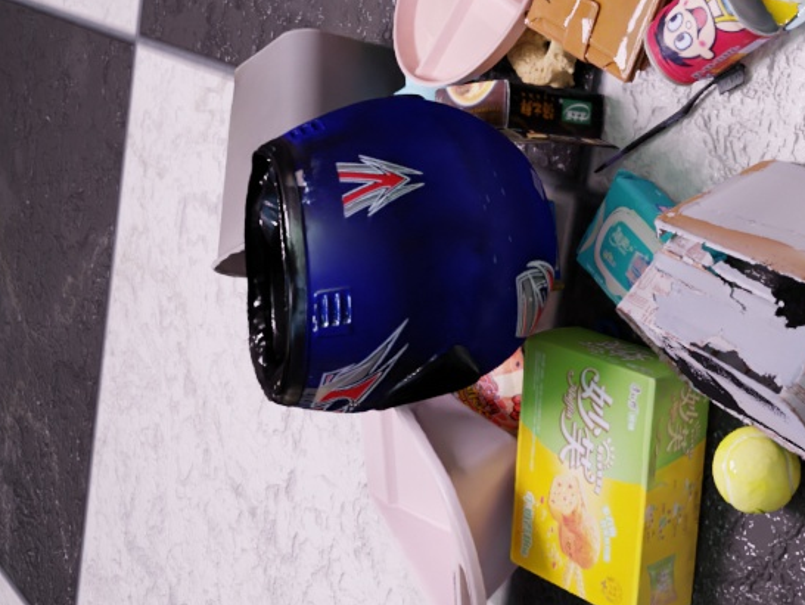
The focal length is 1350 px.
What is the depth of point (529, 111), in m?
1.159
